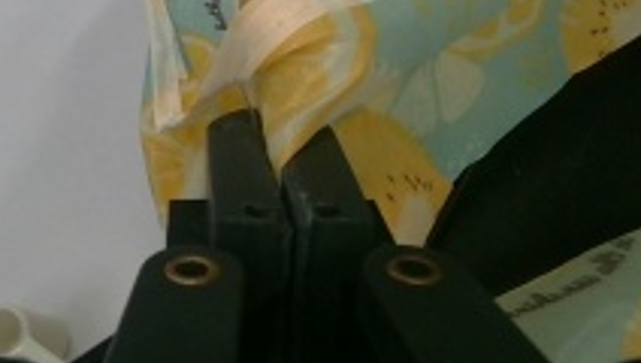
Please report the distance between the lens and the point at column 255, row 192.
3.5 inches
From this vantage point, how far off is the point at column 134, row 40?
9.7 inches
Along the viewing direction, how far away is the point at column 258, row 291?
3.3 inches
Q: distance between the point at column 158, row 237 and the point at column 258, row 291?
5.8 inches
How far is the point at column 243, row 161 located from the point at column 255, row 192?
0.4 inches
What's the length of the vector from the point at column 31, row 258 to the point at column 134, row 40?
3.6 inches
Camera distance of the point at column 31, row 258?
8.7 inches
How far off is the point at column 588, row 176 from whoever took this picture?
7.1 inches
